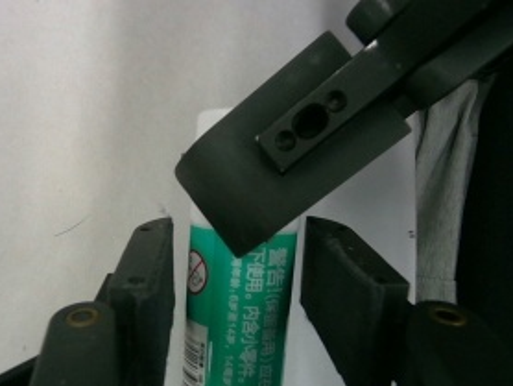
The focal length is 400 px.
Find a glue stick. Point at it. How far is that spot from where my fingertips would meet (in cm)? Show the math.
Where the fingertips would meet: pixel (240, 248), depth ~ 11.4 cm
Glue stick: pixel (237, 303), depth ~ 8.5 cm
Ahead = object depth - fingertip depth = 8.5 - 11.4 = -2.9 cm
Right of the fingertips ~ -0.3 cm
Down from the fingertips ~ 1.0 cm
Distance = sqrt(ahead**2 + right**2 + down**2) = sqrt((-2.9)**2 + (-0.3)**2 + 1.0**2) = 3.1 cm
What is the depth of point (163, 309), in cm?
8.1
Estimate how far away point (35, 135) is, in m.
0.150
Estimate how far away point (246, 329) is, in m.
0.086
